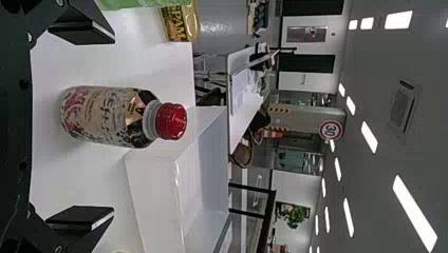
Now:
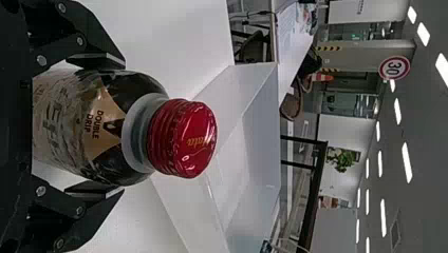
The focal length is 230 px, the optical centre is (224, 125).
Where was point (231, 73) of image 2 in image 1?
[192, 112]
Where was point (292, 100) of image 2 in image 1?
[244, 150]
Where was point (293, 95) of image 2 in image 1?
[245, 145]
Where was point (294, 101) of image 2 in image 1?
[246, 151]
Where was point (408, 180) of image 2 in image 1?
[350, 235]
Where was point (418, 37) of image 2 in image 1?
[348, 107]
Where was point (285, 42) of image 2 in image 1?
[238, 99]
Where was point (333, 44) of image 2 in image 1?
[283, 107]
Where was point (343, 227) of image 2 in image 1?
out of view
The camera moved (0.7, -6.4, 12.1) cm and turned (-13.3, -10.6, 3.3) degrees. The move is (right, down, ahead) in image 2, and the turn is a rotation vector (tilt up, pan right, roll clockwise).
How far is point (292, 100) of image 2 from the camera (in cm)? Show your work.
In image 1: (244, 150)
Lens distortion: small
Corrected for the turn = (244, 150) rotated by (13.3, 10.6, -3.3) degrees = (288, 94)
Parallax in y = 94 - 100 = -6 px, too small to triangulate
Depth by eye ≈ 169.2 cm
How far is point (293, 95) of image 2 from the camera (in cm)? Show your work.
In image 1: (245, 145)
Lens distortion: small
Corrected for the turn = (245, 145) rotated by (13.3, 10.6, -3.3) degrees = (289, 88)
Parallax in y = 88 - 95 = -7 px, too small to triangulate
Depth by eye ≈ 172.7 cm
